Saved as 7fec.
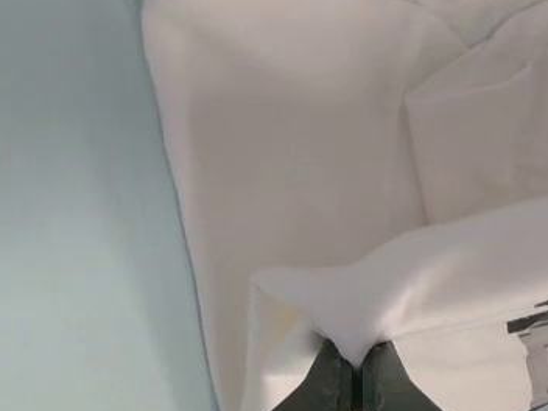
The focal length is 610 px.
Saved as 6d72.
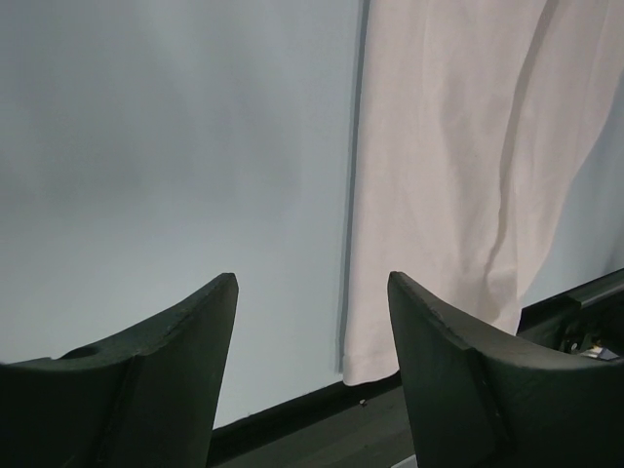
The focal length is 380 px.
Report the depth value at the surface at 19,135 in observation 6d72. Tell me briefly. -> Maybe 14.9 cm.
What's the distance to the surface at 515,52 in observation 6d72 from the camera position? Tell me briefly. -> Maybe 23.4 cm.
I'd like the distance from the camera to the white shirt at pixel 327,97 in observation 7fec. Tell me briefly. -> About 22.0 cm from the camera.
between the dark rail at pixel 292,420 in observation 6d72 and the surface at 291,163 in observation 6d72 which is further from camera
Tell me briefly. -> The farther one is the dark rail at pixel 292,420 in observation 6d72.
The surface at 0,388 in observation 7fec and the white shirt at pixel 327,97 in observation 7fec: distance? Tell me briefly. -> I'd say 14.5 cm.
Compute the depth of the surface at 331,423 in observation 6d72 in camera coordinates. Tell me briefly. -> 32.0 cm.
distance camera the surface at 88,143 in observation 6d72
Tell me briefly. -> I'd estimate 16.0 cm.
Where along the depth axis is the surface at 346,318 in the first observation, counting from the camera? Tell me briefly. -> 13.0 cm, roughly.
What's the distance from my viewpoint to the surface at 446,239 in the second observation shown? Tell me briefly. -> Depth: 28.4 cm.
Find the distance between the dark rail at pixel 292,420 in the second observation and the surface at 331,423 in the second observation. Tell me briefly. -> roughly 3.7 cm
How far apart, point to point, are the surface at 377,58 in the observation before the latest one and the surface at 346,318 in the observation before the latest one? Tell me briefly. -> I'd say 12.6 cm.
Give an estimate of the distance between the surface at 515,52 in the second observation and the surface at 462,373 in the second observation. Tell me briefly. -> Approximately 23.1 cm.
